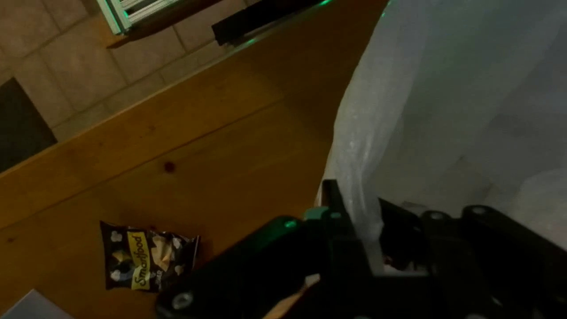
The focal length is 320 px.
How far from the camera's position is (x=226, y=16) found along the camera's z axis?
1252 mm

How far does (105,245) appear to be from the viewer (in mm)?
545

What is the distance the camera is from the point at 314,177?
473mm

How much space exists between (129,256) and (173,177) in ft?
0.523

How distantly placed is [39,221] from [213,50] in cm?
92.2

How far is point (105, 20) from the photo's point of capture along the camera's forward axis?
54.8 cm

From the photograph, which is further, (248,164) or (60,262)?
(60,262)

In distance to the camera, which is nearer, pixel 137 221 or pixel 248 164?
pixel 248 164

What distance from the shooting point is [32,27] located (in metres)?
1.409

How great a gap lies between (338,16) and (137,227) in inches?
18.07

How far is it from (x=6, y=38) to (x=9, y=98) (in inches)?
10.78

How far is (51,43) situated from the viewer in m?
1.420

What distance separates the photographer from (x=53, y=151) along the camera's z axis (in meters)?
0.527

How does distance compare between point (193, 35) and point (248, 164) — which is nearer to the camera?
point (248, 164)

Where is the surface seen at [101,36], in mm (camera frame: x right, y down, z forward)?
(-329, -223, 582)

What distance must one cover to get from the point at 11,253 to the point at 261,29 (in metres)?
0.975

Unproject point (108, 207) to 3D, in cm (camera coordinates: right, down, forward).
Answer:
(-29.9, 7.8, 55.1)

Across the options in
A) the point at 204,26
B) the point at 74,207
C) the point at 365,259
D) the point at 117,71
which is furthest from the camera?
the point at 117,71

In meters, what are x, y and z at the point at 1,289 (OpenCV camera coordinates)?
(-0.580, 0.261, 0.666)

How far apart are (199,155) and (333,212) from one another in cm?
39.0

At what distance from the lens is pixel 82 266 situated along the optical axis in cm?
60.8

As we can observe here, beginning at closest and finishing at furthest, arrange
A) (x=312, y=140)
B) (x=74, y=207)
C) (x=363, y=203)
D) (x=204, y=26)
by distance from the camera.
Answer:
(x=363, y=203) < (x=312, y=140) < (x=74, y=207) < (x=204, y=26)

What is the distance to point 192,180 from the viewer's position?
0.507 metres
